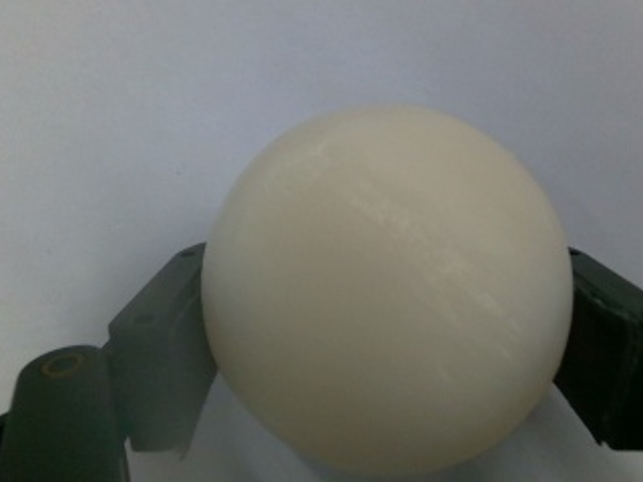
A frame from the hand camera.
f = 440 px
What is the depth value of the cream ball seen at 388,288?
about 6.3 cm
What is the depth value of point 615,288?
about 7.3 cm
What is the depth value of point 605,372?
about 7.0 cm
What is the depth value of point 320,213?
about 6.5 cm
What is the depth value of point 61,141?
about 11.8 cm
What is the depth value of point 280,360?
about 6.7 cm
